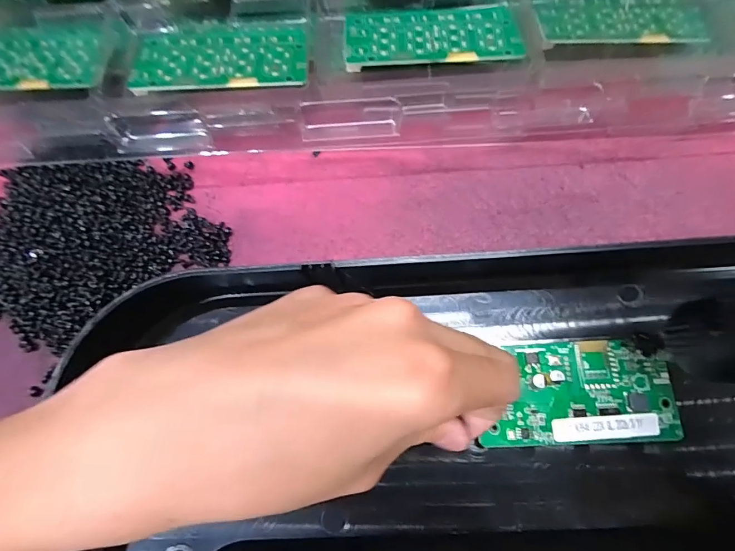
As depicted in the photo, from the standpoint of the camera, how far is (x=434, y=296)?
23.0 centimetres

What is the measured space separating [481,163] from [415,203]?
4.8cm

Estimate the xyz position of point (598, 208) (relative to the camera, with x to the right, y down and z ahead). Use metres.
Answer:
(0.135, -0.039, 0.244)

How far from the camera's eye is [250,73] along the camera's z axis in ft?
0.741

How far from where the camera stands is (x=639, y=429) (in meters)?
0.198

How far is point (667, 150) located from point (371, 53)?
0.187 metres

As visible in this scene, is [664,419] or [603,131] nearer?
[664,419]

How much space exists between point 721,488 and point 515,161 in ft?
0.639

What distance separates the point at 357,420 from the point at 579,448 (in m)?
0.143

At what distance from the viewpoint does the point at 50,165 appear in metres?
0.257

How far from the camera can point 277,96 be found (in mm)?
221

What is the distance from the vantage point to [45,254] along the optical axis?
0.772 feet

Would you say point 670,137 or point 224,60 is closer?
point 224,60

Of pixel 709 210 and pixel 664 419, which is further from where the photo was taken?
pixel 709 210

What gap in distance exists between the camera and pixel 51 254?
23.5 cm

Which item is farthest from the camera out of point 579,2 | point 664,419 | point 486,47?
point 579,2

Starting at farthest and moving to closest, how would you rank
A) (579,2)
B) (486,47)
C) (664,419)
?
(579,2) > (486,47) > (664,419)

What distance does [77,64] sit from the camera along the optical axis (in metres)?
0.237

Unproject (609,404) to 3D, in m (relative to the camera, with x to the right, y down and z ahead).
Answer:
(0.117, 0.063, 0.202)

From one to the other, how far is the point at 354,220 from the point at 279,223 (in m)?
0.046

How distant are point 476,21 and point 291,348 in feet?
0.703

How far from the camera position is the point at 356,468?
0.122m

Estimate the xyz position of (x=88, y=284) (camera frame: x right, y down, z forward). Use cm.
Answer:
(-15.8, 0.5, 23.5)
